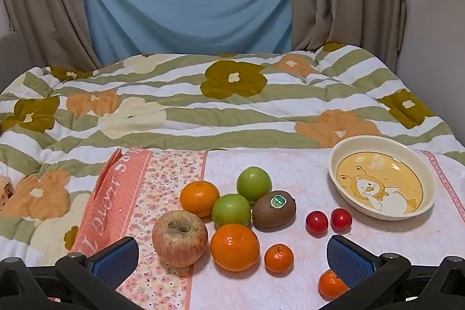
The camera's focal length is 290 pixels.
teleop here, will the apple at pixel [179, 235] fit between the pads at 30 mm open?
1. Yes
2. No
2
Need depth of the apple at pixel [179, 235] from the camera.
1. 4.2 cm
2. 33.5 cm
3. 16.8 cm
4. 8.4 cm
2
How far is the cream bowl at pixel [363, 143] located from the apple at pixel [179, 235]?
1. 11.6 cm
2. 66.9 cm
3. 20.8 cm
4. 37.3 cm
4
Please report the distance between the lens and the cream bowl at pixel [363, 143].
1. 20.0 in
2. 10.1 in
1
